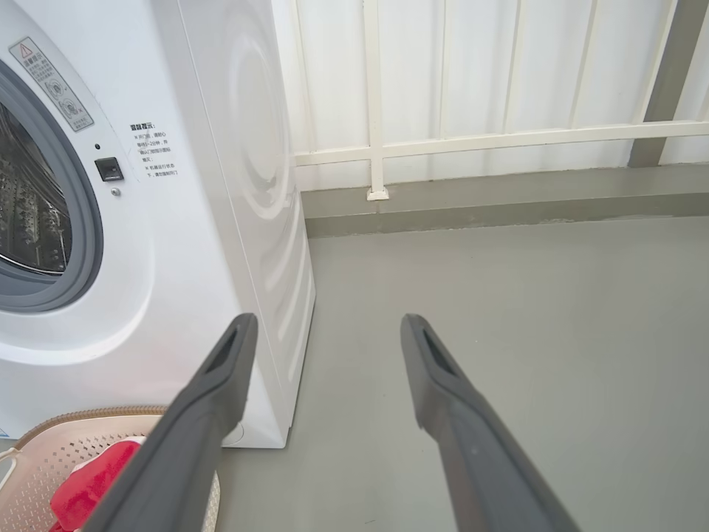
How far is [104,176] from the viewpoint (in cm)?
33.5

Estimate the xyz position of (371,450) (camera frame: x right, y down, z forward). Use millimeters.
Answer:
(26, 285, 562)

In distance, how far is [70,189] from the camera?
33.9cm

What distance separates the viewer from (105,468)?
16.57 inches

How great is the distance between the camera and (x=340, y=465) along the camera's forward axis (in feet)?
1.79

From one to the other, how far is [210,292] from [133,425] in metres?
0.28

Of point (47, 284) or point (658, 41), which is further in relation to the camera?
point (658, 41)

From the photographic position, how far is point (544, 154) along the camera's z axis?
49.85 inches

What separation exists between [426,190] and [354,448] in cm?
89.2

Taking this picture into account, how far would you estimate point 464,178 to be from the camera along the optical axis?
1.29 m

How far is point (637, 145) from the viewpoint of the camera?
1248 mm

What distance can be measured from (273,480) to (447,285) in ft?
1.87

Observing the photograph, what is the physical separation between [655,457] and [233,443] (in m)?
0.61

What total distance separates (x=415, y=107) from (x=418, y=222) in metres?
0.35

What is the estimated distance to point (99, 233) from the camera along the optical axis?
14.76 inches

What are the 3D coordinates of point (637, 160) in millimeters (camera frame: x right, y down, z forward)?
(942, -352, 1274)

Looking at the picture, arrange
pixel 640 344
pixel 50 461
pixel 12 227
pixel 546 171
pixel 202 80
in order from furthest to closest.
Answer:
1. pixel 546 171
2. pixel 640 344
3. pixel 12 227
4. pixel 50 461
5. pixel 202 80

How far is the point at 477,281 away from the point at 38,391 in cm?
89.0

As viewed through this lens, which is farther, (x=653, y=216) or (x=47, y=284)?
(x=653, y=216)

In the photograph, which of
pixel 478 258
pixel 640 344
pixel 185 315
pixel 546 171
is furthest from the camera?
pixel 546 171

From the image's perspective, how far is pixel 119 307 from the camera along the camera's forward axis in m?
0.42

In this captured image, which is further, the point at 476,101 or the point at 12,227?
the point at 476,101

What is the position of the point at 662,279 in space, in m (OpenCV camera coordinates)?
(0.676, 0.030, 0.845)
